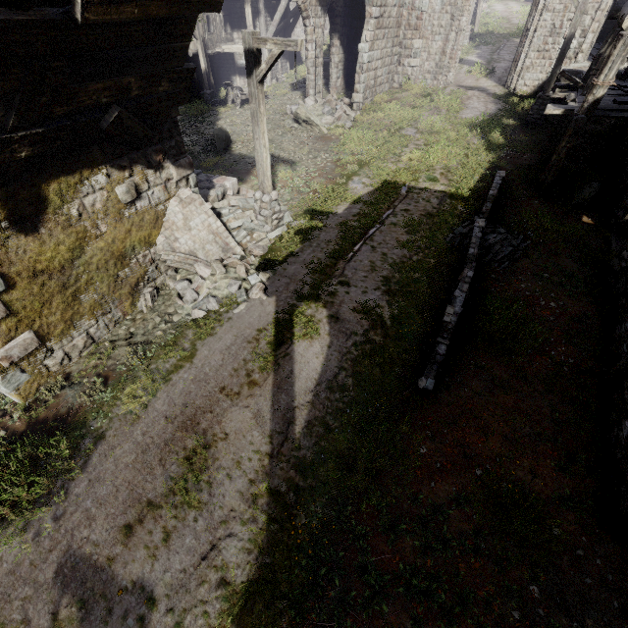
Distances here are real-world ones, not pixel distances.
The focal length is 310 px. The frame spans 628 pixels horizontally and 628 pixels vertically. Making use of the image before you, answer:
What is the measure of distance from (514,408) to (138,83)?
907 cm

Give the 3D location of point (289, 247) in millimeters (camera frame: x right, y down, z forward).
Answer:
(-691, -1903, 9023)

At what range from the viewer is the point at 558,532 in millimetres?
4352

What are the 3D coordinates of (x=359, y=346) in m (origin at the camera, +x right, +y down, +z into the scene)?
(0.97, 0.70, 6.71)

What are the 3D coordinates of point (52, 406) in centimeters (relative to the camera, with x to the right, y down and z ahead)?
(-518, 184, 621)

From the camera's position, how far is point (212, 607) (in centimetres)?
403

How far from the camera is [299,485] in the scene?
191 inches

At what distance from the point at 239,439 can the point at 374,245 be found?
6.37 meters

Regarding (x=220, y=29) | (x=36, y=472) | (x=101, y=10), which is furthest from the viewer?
(x=220, y=29)

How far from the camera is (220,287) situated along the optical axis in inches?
315

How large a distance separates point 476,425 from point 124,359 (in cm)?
730

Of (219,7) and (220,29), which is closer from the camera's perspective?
(219,7)

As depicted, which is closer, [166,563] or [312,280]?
[166,563]

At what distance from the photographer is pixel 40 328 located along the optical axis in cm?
607

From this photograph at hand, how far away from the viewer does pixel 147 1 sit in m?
4.50

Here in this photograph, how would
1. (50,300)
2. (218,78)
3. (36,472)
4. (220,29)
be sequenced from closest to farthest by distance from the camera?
(36,472), (50,300), (220,29), (218,78)

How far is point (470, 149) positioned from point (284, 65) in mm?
23381

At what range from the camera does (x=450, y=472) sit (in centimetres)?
514

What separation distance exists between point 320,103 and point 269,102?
5574 millimetres

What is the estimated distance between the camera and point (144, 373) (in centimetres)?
655

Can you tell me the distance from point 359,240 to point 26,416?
8.73 metres

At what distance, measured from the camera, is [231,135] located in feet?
54.3

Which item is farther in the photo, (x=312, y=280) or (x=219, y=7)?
(x=312, y=280)
